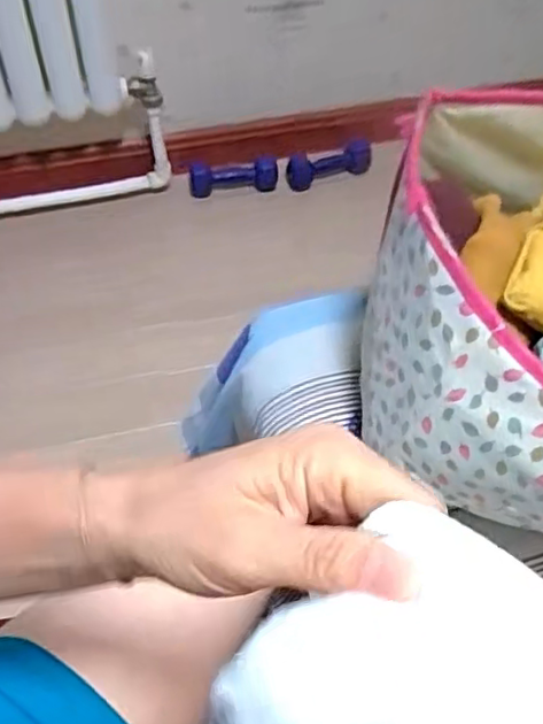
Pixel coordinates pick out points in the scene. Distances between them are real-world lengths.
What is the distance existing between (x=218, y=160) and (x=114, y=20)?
0.401 meters

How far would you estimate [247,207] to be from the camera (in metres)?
1.821

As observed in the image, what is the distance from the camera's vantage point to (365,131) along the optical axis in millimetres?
1929

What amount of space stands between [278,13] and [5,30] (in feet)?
1.989

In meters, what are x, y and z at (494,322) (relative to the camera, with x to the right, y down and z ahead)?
(0.147, -0.021, 0.488)

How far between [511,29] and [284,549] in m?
1.986

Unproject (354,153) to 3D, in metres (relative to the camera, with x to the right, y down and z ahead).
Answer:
(0.201, -0.491, 1.903)

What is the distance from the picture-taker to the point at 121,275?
165.0cm

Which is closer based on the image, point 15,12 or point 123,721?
point 123,721

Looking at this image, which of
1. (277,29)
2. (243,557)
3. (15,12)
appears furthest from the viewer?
(277,29)

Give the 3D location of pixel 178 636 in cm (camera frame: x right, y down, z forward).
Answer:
(-7.4, 21.9, 52.9)

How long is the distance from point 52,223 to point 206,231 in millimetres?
360

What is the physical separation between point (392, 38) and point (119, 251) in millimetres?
803

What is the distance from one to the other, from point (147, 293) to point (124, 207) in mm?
267

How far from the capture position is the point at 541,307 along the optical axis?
56.8 centimetres

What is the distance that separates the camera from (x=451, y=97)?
620 millimetres

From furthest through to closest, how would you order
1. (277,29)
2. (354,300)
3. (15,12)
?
(277,29) > (15,12) > (354,300)

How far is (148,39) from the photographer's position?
5.561 ft

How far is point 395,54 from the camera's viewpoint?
1.845 meters

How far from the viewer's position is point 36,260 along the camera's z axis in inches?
65.48

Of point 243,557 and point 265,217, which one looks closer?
point 243,557

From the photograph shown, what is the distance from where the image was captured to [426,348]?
52.3cm

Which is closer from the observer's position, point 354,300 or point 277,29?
point 354,300
